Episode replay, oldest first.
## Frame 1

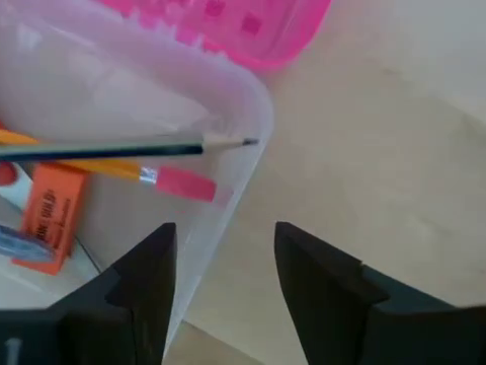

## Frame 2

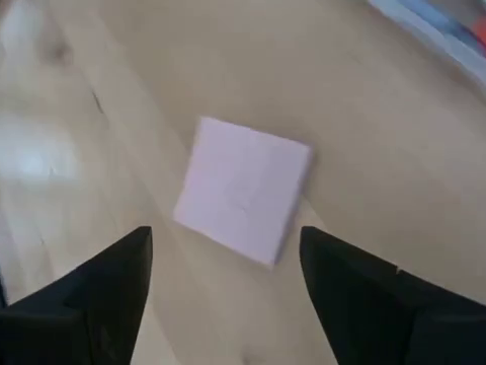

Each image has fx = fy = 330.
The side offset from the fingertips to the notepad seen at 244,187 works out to two centimetres to the right.
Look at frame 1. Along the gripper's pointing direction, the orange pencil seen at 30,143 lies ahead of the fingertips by three centimetres.
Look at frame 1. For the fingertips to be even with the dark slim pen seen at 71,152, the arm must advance three centimetres.
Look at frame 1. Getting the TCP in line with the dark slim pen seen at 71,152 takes six centimetres to the left and two centimetres up.
